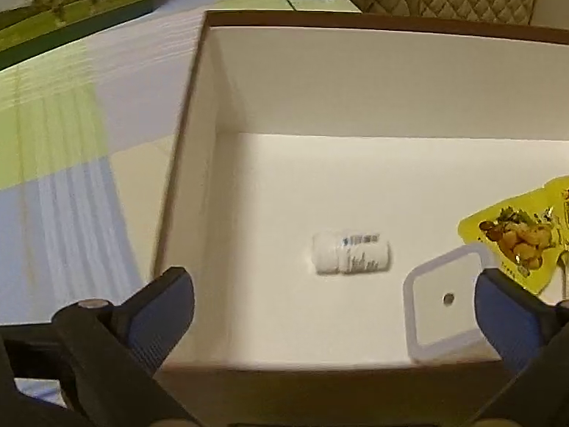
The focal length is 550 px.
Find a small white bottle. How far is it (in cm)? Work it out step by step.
Location: (332, 251)
Edge pixels: (312, 253), (389, 253)
Size in pixels = 389 − 312 = 77 px
Actual size ≈ 5.0 cm
Distance from the camera = focal length × actual size ÷ size in pixels = 550 × 5.0 ÷ 77 = 35.7 cm
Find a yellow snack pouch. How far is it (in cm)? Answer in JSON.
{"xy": [528, 231], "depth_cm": 37.1}
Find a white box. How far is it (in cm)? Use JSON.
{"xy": [315, 122], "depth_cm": 43.4}
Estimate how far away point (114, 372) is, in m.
0.07
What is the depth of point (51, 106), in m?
0.44
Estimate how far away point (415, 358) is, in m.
0.30
